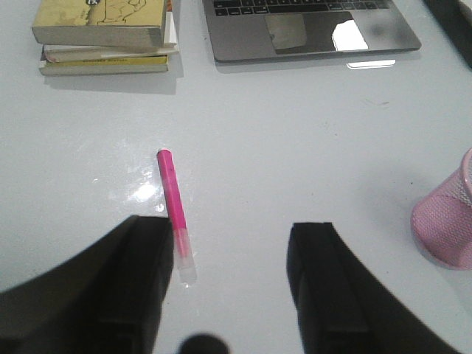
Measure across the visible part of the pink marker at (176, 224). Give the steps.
True size ≈ 14.1 cm
Edge pixels: (161, 149), (189, 284)
Size in the image = √((189 − 161)² + (284 − 149)²) = 138 px
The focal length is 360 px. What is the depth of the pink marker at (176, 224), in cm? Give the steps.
Distance from the camera = focal length × true size / size in the image = 360 × 14.1 / 138 = 36.8 cm
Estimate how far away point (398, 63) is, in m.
0.516
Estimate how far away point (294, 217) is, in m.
0.374
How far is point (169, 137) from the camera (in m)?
0.415
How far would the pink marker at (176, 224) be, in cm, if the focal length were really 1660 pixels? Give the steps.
Distance from the camera = focal length × true size / size in the image = 1660 × 14.1 / 138 = 169.6 cm
